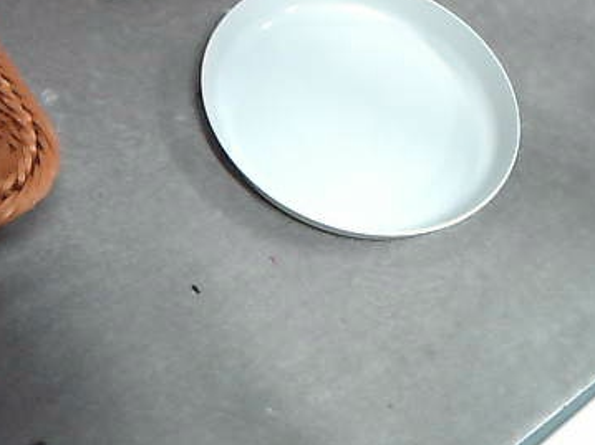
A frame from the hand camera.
The distance between the camera and pixel (229,354) comes out to 36.0 cm.
The distance between the camera and pixel (88,417) comes out to 33.4 cm.
The distance between the camera and pixel (146,358) comes out to 35.2 cm.
The distance between the camera and pixel (347,47) comes out to 46.7 cm.
The distance between the camera and pixel (35,401) comes out to 33.5 cm.
